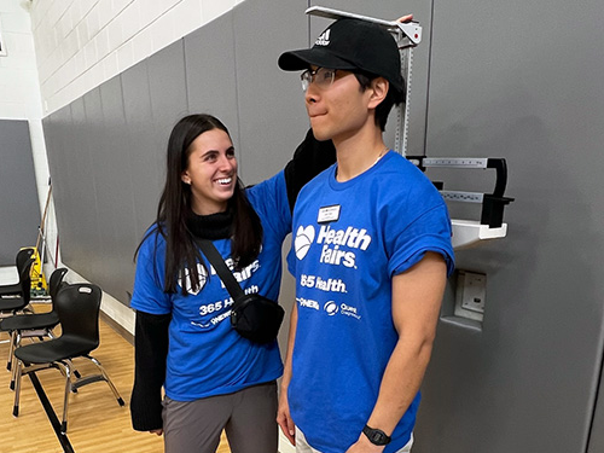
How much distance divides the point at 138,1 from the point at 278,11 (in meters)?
1.65

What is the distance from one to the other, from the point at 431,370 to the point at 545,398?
33cm

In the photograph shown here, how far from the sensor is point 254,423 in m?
1.30

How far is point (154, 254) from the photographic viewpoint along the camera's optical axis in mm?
1163

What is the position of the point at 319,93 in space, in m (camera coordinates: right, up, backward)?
(0.04, 0.28, -0.86)

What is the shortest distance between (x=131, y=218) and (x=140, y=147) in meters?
0.62

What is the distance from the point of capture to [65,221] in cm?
513

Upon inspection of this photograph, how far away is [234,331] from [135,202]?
2268 mm

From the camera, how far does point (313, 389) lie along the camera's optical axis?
36.4 inches

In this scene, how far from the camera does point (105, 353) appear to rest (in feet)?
11.7

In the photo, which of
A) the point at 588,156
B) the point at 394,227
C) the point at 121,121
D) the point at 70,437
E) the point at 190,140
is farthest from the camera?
the point at 121,121

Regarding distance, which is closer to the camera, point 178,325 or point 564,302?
point 564,302

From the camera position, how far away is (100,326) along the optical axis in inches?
169

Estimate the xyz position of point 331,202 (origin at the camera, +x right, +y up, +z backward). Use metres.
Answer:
(0.06, 0.05, -0.90)

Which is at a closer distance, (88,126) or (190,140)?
(190,140)

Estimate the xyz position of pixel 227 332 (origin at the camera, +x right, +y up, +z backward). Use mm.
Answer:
(-226, -321, -1207)

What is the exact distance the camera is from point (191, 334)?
1.20 meters

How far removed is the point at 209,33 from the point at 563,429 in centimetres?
221

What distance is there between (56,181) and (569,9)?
5749 mm

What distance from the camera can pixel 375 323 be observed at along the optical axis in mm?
828

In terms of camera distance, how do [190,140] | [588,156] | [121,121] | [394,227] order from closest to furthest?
[394,227], [588,156], [190,140], [121,121]

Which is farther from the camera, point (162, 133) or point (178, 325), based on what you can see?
point (162, 133)

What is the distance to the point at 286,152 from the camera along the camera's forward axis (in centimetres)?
177
